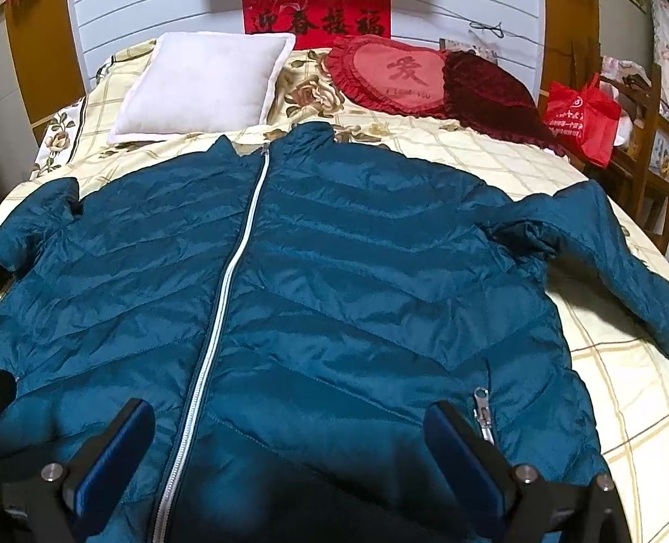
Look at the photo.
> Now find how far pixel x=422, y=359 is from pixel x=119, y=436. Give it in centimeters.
Approx. 16.7 cm
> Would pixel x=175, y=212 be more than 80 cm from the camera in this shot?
No
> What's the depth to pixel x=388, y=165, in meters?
Approx. 0.394 m
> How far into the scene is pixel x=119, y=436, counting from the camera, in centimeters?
Approx. 6.9 cm
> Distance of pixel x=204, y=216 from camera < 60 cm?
Yes
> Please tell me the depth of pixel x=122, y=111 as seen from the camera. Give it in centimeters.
Approx. 61.2 cm
